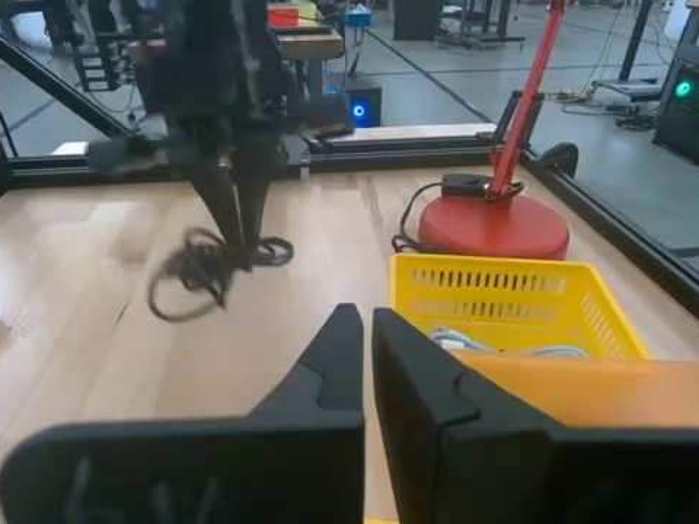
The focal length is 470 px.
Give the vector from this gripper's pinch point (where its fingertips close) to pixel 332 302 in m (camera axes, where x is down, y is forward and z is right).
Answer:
(0.017, 0.307, -0.022)

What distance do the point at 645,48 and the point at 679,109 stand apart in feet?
3.767

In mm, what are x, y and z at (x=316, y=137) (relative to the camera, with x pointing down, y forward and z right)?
(-84, 317, -22)

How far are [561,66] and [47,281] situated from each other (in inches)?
184.52

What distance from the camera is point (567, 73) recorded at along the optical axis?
4.107 meters

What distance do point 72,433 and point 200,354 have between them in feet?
1.118

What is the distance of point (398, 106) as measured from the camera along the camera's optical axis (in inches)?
137.24

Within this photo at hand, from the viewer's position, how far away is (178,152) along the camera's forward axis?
30.8 centimetres

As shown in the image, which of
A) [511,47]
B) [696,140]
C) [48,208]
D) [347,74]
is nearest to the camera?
[48,208]

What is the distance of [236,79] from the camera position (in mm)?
274

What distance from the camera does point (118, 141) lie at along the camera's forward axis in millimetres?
309

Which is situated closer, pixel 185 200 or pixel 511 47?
pixel 185 200

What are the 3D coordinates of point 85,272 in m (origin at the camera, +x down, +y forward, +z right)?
(0.011, 0.450, -0.258)

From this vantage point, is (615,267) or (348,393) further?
(615,267)

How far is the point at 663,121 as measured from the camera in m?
3.152

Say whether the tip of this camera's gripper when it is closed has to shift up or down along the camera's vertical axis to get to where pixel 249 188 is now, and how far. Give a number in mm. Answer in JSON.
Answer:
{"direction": "up", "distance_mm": 68}

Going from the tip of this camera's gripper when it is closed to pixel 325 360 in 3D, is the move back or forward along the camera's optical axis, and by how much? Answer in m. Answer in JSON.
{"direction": "back", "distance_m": 0.033}

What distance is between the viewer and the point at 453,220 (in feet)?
1.589

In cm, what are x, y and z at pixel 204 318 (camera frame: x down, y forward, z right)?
(4.7, 39.4, -12.2)

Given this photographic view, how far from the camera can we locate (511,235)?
0.457m

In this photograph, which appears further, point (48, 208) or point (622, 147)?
point (622, 147)

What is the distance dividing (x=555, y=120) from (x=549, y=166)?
3389mm

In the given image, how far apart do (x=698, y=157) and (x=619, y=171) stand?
54.3 centimetres

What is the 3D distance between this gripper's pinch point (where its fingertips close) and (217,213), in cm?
24.1

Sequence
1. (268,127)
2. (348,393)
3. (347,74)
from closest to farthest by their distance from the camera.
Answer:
(348,393)
(268,127)
(347,74)

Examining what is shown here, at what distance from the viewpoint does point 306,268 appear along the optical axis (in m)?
0.459

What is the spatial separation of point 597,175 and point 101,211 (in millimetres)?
2806
